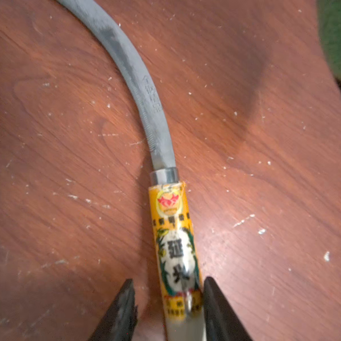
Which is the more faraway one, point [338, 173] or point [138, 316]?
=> point [338, 173]
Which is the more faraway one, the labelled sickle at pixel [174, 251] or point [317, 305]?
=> point [317, 305]
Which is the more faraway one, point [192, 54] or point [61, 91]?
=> point [192, 54]
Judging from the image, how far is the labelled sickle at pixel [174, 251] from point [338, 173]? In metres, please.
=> 0.151 meters
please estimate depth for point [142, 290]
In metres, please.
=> 0.109 meters
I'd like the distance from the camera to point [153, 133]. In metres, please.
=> 0.112 meters
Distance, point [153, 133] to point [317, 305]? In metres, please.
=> 0.157 meters
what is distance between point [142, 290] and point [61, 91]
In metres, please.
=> 0.122 meters
